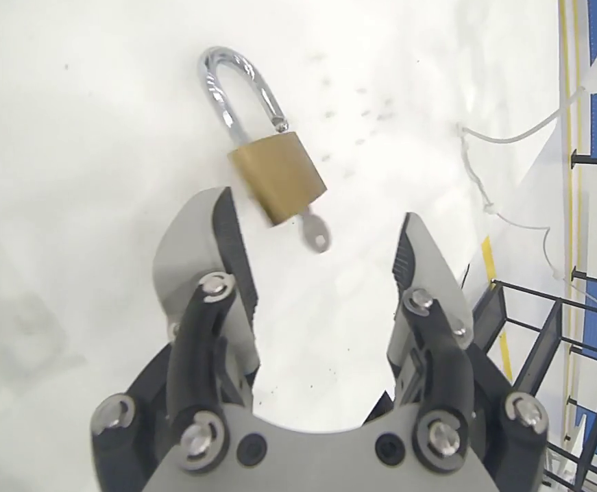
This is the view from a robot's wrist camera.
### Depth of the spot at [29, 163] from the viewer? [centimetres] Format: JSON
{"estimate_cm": 11.2}

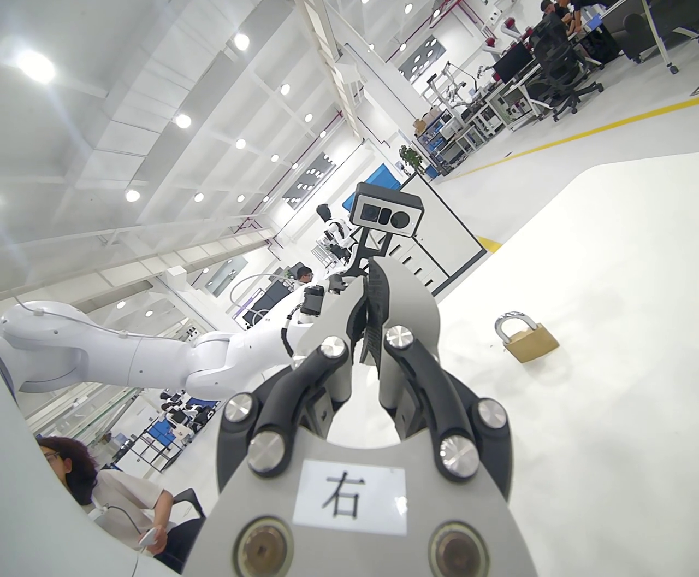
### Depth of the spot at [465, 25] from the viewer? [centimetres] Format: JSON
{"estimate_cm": 491.9}

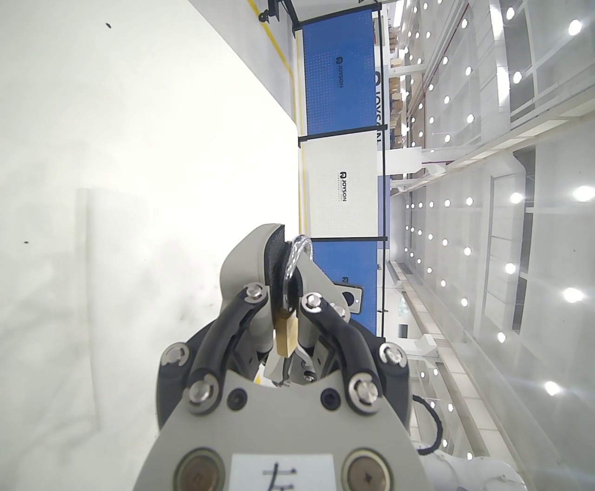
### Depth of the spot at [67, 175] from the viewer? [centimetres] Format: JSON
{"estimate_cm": 13.8}

